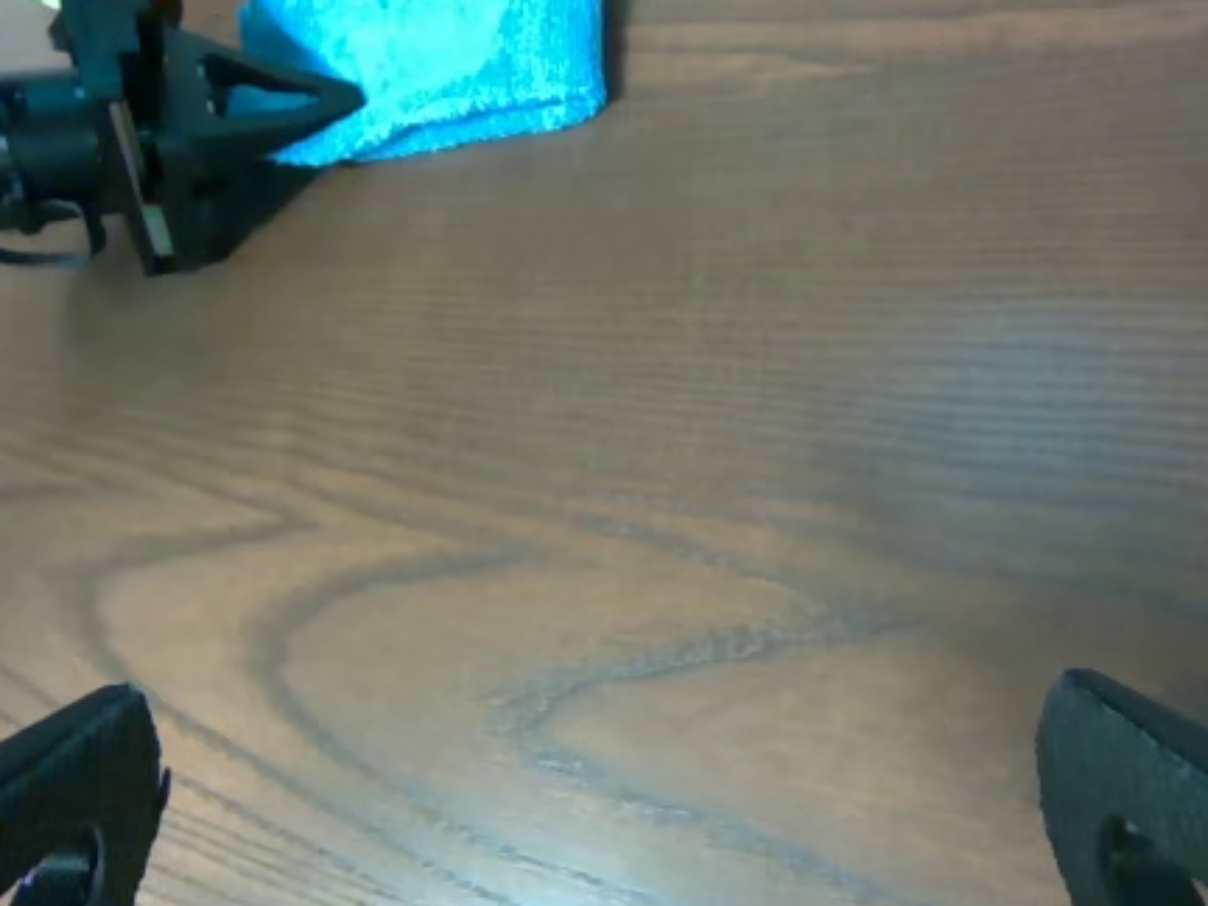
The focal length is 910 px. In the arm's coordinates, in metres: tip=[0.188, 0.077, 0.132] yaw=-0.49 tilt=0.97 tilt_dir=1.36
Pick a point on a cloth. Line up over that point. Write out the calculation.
Cloth: pixel (429, 6)
Where the gripper would land: (810, 831)
Gap right in the image ≈ -0.109 m
Gap up in the image ≈ 0.296 m
Image right, in the arm's axes = (cos(yaw), sin(yaw)) = (cos(-0.49), sin(-0.49)) = (0.882, -0.471)
Image up, in the arm's axes = (-sin(yaw), cos(yaw)) = (0.471, 0.882)
Move = gap right × image right + gap up × image up = -0.109 × (0.882, -0.471) + 0.296 × (0.471, 0.882) = (0.043, 0.312) m
Goal = tip + move = (0.188, 0.077) + (0.043, 0.312) = (0.231, 0.389) m
Distance to move = √(0.043² + 0.312²) = 0.315 m
Lined up before the move (within 0.02 m)? 0.315 ≥ 0.02, so no
